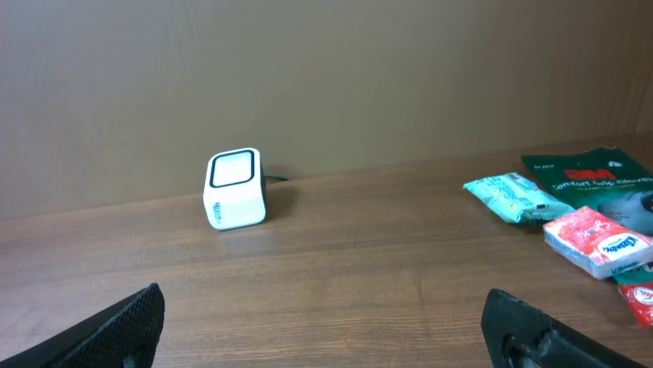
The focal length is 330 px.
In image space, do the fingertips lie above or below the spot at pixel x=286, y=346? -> Above
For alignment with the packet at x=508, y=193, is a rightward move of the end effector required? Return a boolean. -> True
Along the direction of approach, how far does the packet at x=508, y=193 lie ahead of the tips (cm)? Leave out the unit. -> 30.5
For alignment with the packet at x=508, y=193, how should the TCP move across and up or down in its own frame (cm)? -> right: 23.3, down: 11.5
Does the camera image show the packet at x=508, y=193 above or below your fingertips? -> Above
